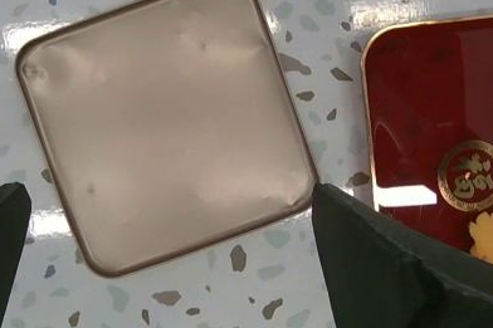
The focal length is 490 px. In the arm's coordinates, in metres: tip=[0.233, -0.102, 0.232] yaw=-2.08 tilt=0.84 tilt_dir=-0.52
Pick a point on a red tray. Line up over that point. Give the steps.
Red tray: pixel (477, 96)
Where the gripper would land: (175, 143)
Gap right in the picture ≈ 0.230 m
Gap up in the picture ≈ 0.037 m
Picture right, in the arm's axes = (cos(yaw), sin(yaw)) = (cos(-2.08), sin(-2.08)) = (-0.487, -0.873)
Picture up, in the arm's axes = (-sin(yaw), cos(yaw)) = (0.873, -0.487)
Move = gap right × picture right + gap up × picture up = 0.230 × (-0.487, -0.873) + 0.037 × (0.873, -0.487) = (-0.080, -0.219) m
Goal = tip + move = (0.233, -0.102) + (-0.080, -0.219) = (0.153, -0.321) m
Distance to move = √((-0.080)² + (-0.219)²) = 0.233 m
Lined up before the move (within 0.02 m)? 0.233 ≥ 0.02, so no
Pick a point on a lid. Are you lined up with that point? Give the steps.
Lid: pixel (166, 121)
Where the gripper would land: (175, 143)
Gap right in the picture ≈ -0.007 m
Gap up in the picture ≈ 0.017 m
Picture right, in the arm's axes = (cos(yaw), sin(yaw)) = (cos(-2.08), sin(-2.08)) = (-0.487, -0.873)
Picture up, in the arm's axes = (-sin(yaw), cos(yaw)) = (0.873, -0.487)
Move = gap right × picture right + gap up × picture up = -0.007 × (-0.487, -0.873) + 0.017 × (0.873, -0.487) = (0.018, -0.002) m
Goal = tip + move = (0.233, -0.102) + (0.018, -0.002) = (0.251, -0.104) m
Distance to move = √(0.018² + (-0.002)²) = 0.018 m
Lined up (within 0.02 m)? 0.018 < 0.02, so yes
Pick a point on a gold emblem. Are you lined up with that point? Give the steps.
Gold emblem: pixel (473, 165)
Where the gripper would land: (175, 143)
Gap right in the picture ≈ 0.228 m
Gap up in the picture ≈ -0.017 m
Picture right, in the arm's axes = (cos(yaw), sin(yaw)) = (cos(-2.08), sin(-2.08)) = (-0.487, -0.873)
Picture up, in the arm's axes = (-sin(yaw), cos(yaw)) = (0.873, -0.487)
Move = gap right × picture right + gap up × picture up = 0.228 × (-0.487, -0.873) + (-0.017) × (0.873, -0.487) = (-0.126, -0.191) m
Goal = tip + move = (0.233, -0.102) + (-0.126, -0.191) = (0.107, -0.293) m
Distance to move = √((-0.126)² + (-0.191)²) = 0.229 m
Lined up (within 0.02 m)? 0.229 ≥ 0.02, so no
